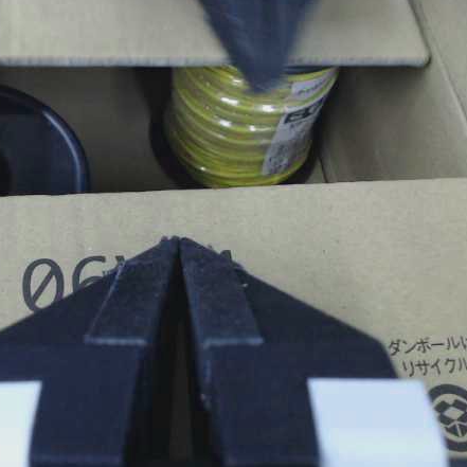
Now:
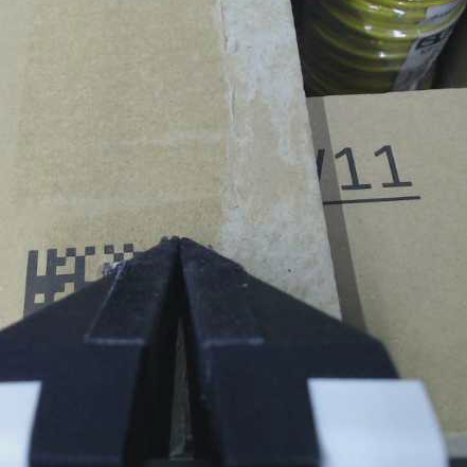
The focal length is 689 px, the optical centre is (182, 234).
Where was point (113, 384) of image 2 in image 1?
on the gripper
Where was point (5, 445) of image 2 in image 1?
on the gripper
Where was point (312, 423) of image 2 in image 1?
on the gripper
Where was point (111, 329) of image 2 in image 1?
on the gripper
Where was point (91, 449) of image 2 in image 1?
on the gripper
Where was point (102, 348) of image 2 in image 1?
on the gripper
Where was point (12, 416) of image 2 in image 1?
on the gripper
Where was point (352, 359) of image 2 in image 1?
on the gripper
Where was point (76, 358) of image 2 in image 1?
on the gripper
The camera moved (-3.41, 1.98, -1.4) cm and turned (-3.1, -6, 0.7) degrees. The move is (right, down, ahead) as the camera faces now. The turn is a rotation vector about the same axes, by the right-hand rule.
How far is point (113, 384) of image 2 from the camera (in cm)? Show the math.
In image 1: it moves with the camera, so can't triangulate
Estimated depth ~ 8.4 cm
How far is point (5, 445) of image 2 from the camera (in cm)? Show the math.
In image 1: it moves with the camera, so can't triangulate
Estimated depth ~ 7.8 cm
